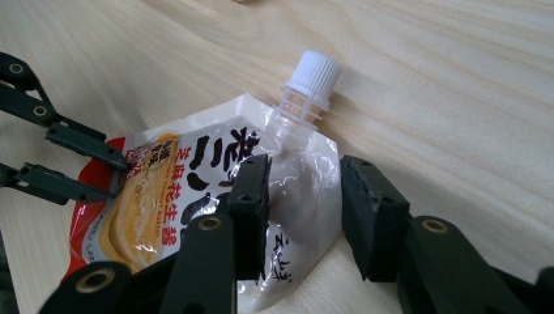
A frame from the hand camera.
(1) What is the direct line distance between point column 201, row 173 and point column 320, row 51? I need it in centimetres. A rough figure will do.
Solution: about 8 centimetres
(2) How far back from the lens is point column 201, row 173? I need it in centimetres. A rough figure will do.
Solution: about 13 centimetres
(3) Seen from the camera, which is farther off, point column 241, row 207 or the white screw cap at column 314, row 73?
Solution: the white screw cap at column 314, row 73
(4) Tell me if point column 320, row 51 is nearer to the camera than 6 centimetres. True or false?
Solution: false
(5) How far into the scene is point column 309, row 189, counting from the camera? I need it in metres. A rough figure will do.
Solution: about 0.11 metres
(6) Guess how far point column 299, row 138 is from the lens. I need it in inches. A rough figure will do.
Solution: about 5 inches
